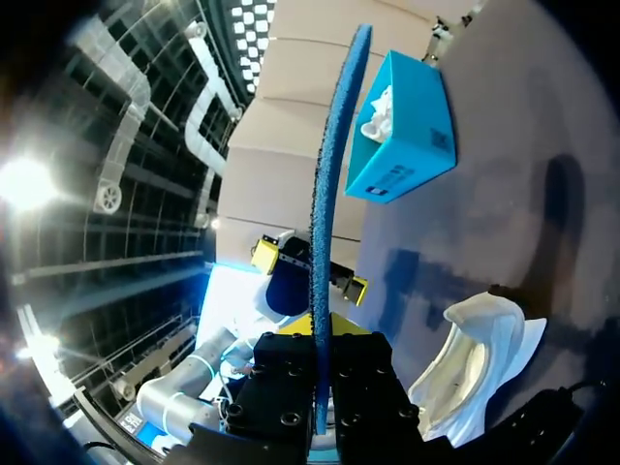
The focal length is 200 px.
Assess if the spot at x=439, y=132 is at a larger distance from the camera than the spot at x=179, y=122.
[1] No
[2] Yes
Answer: [1]
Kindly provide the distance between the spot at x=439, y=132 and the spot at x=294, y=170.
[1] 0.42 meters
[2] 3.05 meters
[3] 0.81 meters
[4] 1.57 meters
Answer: [4]
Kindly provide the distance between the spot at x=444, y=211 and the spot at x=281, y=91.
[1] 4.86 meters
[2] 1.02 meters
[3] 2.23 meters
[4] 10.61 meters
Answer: [3]
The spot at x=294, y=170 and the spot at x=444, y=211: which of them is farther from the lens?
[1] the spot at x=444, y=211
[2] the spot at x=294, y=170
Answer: [2]
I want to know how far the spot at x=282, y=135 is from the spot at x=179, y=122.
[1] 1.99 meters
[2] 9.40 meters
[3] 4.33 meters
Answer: [3]
